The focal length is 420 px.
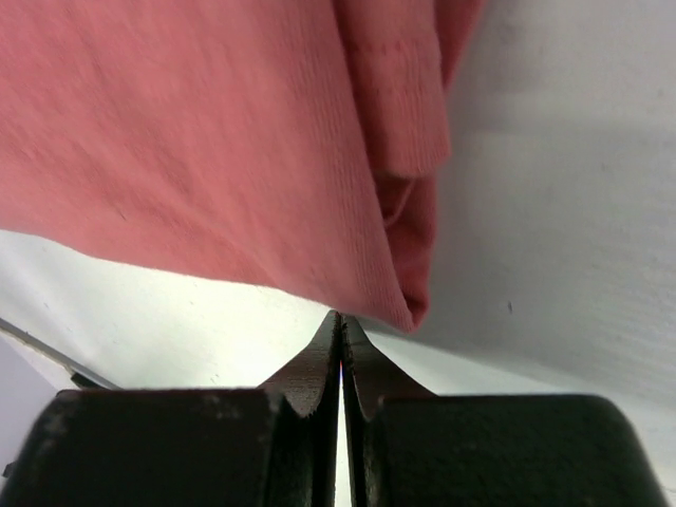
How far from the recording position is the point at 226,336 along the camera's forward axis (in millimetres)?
212

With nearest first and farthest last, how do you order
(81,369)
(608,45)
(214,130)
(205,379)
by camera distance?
(608,45) → (214,130) → (205,379) → (81,369)

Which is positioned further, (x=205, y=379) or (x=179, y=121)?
(x=205, y=379)

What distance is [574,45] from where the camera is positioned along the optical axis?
64mm

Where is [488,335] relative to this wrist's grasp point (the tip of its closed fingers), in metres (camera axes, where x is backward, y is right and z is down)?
(0.031, 0.042, 0.004)

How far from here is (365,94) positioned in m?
0.070

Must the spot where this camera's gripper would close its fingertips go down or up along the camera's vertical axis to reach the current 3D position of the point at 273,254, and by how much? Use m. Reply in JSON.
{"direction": "up", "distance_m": 0.019}

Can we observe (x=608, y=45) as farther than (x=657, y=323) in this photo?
No

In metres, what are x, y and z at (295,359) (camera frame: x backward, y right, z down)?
(-0.097, -0.012, 0.023)

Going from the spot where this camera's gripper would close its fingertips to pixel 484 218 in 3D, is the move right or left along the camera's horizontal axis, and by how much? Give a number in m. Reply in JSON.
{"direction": "right", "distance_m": 0.032}

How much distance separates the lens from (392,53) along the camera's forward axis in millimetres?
64

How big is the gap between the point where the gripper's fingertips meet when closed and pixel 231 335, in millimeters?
84

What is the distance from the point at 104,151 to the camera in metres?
0.115

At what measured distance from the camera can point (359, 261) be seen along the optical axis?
0.088m

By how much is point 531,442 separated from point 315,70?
5.9cm

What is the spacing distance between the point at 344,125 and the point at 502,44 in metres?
0.029

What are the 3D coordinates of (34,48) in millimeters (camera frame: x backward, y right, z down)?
(-103, -78, -53)

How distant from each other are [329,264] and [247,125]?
0.109ft

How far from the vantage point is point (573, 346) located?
0.347 ft

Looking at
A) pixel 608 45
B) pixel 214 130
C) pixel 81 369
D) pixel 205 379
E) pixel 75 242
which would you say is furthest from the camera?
pixel 81 369

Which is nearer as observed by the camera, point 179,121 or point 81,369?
point 179,121

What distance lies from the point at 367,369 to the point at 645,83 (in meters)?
0.071

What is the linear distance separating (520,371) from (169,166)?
4.45 inches

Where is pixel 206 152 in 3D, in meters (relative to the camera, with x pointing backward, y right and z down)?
(-0.092, -0.031, -0.024)

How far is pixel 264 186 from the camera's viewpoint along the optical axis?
8.7 centimetres

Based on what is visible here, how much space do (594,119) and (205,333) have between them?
20.4cm

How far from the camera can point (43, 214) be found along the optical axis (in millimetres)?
154
